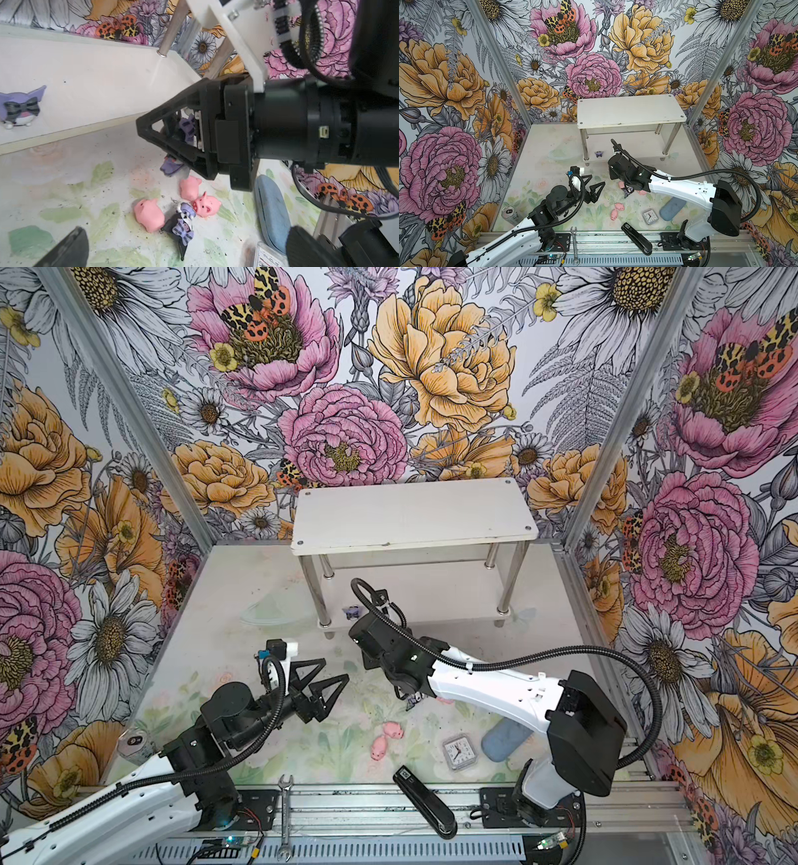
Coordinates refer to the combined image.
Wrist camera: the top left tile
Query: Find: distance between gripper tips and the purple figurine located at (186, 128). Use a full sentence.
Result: From the fingertips, the distance to the purple figurine located at (186, 128) comes to 10.4 cm.
